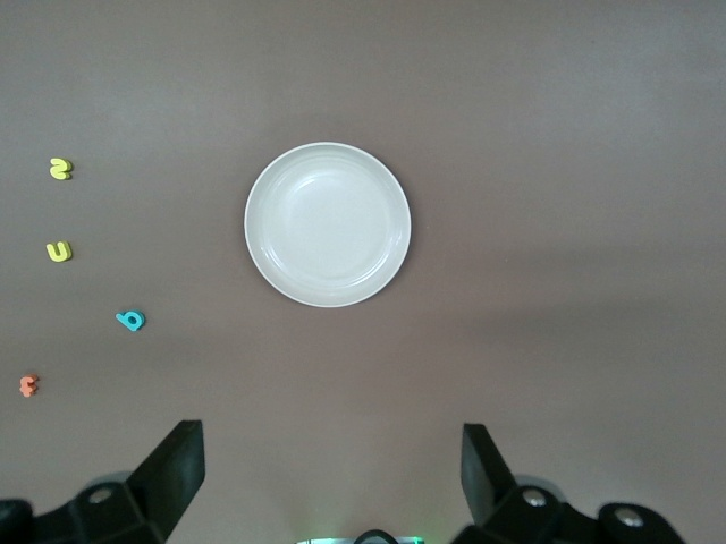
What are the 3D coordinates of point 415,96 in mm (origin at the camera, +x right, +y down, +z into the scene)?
(58, -206, 508)

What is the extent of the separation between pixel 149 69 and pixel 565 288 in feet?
1.874

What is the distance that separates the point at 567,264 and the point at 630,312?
0.108 meters

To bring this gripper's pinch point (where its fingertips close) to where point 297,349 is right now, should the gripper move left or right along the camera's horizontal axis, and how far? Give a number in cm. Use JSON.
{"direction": "left", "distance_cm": 8.0}

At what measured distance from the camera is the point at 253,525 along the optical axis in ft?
2.164

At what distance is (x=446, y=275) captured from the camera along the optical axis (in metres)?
0.559

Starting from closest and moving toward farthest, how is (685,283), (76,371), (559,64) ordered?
(559,64) → (685,283) → (76,371)

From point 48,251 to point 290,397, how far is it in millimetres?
368

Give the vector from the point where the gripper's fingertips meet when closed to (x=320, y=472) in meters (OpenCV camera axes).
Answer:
(-0.055, 0.228, 0.470)

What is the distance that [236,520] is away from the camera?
65.9cm

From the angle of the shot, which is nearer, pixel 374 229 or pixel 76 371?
pixel 374 229

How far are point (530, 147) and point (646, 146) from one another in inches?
5.41

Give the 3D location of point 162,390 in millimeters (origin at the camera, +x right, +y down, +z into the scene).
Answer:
(-283, 163, 607)

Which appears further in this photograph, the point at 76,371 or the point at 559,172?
the point at 76,371

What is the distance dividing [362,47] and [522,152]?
0.731 feet

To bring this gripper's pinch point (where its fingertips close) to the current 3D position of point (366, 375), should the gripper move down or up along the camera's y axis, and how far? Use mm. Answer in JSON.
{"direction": "down", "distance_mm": 78}

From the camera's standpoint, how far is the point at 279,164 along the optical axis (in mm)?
512

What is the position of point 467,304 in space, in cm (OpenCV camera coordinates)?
(13.2, 3.9, 56.7)

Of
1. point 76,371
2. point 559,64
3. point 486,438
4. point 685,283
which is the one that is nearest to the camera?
point 486,438

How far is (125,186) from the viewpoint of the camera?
0.539 metres

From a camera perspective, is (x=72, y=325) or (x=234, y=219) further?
(x=72, y=325)

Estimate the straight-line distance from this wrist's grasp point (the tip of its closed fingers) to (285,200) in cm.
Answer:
40.7

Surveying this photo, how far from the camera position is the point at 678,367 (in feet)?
1.910

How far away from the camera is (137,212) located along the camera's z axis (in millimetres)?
547

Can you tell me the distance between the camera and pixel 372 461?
0.627 meters

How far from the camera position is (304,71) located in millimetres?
503

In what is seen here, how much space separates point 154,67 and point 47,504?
0.653 metres
